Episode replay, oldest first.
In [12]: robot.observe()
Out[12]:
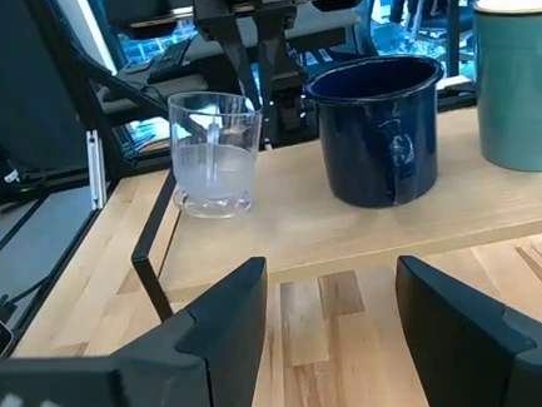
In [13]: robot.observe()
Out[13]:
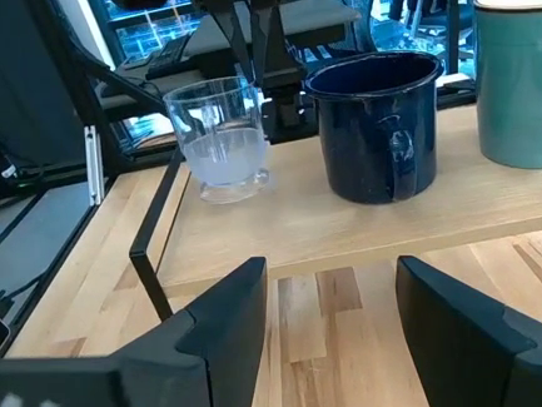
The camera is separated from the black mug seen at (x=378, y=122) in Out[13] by 26 centimetres.
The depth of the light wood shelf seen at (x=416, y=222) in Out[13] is 28 centimetres.
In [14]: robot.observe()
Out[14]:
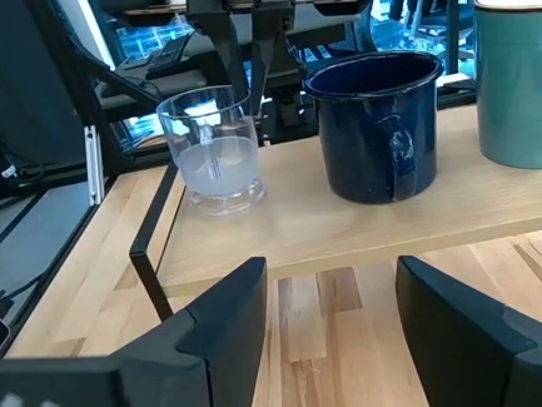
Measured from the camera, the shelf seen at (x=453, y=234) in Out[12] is 26 centimetres away.
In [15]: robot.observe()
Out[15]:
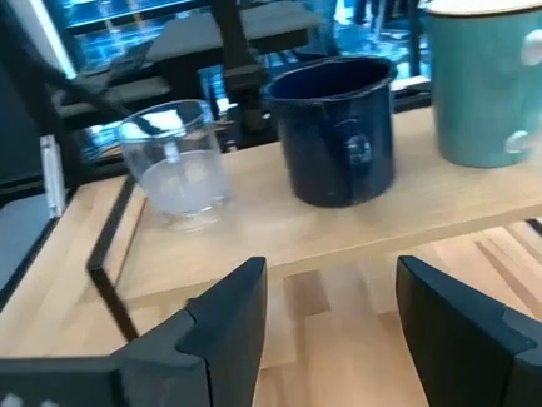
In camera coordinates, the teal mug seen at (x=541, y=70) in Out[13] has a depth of 26 centimetres.
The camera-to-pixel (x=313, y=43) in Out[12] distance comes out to 106 centimetres.
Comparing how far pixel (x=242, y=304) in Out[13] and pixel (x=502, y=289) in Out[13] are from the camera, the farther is pixel (x=502, y=289) in Out[13].
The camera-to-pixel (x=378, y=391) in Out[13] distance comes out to 34 centimetres.
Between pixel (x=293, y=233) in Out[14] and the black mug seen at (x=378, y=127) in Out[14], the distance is 10 centimetres.
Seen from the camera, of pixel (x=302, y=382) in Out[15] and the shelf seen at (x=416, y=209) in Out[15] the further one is pixel (x=302, y=382) in Out[15].
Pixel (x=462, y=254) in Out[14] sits 45 centimetres from the camera.
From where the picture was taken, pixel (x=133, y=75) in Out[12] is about 139 centimetres away.
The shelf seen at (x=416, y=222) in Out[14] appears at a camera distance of 28 centimetres.
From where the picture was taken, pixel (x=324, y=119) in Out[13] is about 29 centimetres away.
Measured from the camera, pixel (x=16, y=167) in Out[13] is 89 centimetres away.
